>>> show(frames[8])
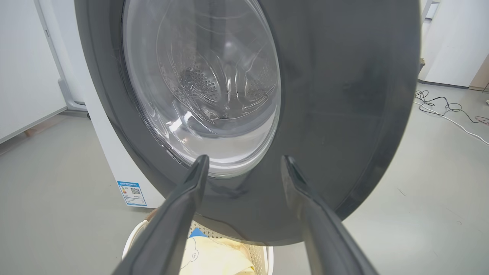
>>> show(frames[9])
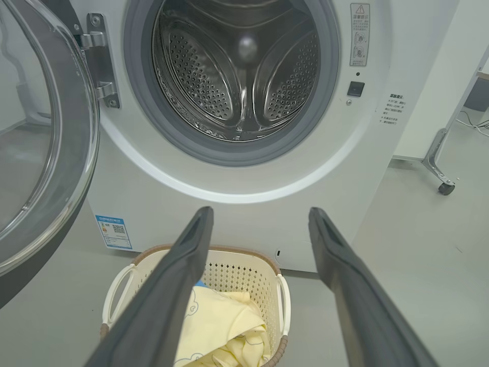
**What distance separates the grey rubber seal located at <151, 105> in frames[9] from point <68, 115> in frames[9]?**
~13.9 cm

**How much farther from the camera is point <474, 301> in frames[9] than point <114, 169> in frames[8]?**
9.6 cm

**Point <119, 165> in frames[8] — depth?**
~49.3 cm

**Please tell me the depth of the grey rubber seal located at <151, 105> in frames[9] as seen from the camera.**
~42.0 cm

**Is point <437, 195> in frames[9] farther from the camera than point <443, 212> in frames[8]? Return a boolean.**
true

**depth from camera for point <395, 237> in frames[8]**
~57.8 cm

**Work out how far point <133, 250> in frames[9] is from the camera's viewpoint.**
~62.6 cm

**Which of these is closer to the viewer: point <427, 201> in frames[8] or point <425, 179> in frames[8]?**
point <427, 201> in frames[8]

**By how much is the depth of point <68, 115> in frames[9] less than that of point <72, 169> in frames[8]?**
43.9 cm

